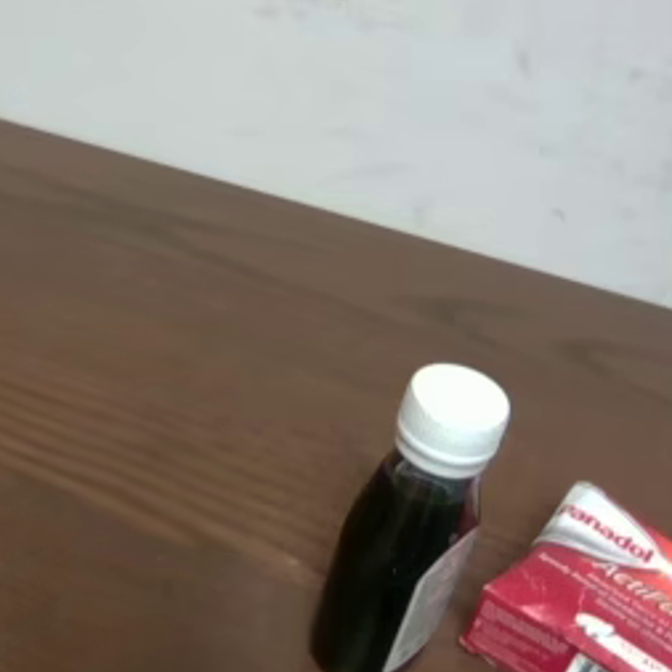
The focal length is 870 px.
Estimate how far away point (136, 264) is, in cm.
51.6
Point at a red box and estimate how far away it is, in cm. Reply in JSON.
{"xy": [580, 620], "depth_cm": 28.6}
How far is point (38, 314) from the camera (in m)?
0.452
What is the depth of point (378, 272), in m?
0.558
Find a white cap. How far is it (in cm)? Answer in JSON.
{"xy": [450, 423], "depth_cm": 23.9}
